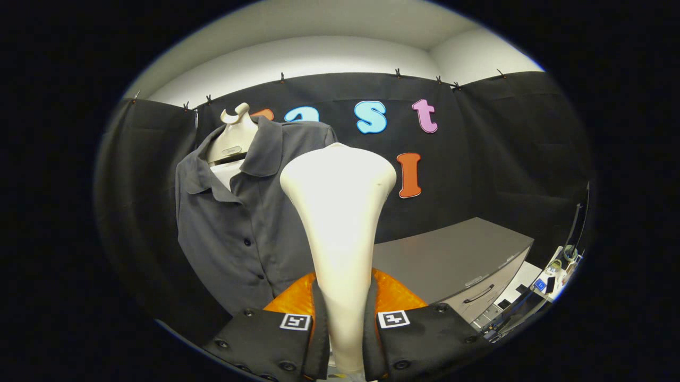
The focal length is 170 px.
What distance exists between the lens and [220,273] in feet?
0.95

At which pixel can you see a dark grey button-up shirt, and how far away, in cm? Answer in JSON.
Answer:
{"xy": [234, 223], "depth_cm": 30.0}

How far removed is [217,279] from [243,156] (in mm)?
361

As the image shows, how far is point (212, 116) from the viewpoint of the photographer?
0.79 metres

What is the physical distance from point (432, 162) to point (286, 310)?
1232 millimetres

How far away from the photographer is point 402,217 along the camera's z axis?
1125mm

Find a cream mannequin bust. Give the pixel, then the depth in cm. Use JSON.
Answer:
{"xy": [234, 138], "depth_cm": 30.6}

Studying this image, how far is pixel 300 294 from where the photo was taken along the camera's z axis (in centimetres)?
8.9

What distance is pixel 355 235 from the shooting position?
0.10 metres

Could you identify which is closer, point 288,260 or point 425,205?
point 288,260

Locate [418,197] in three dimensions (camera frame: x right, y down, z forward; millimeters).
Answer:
(513, 28, 1111)

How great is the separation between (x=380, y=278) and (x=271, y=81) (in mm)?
1294

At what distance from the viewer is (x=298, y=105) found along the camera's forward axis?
887mm

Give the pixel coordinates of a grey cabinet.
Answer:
(456,259)

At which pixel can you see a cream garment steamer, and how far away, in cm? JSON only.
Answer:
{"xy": [340, 211], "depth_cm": 10.7}

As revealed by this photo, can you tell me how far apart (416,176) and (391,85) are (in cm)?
77.1

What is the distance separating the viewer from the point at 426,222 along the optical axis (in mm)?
1154

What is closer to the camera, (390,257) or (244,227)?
(244,227)

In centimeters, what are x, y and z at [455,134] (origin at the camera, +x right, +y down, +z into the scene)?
(85.3, -52.8, 103.6)

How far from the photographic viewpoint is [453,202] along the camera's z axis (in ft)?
3.76

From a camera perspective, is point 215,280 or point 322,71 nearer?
point 215,280
